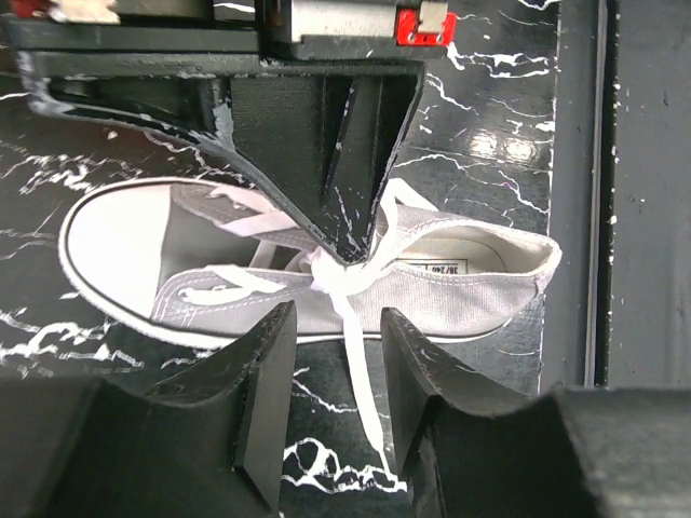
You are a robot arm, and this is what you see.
Question: the white toe cap seen at <113, 240>, width
Answer: 49 millimetres

Question: The shoe seen at <186, 259> to the white toe cap seen at <113, 240>, how far?
Answer: 37 millimetres

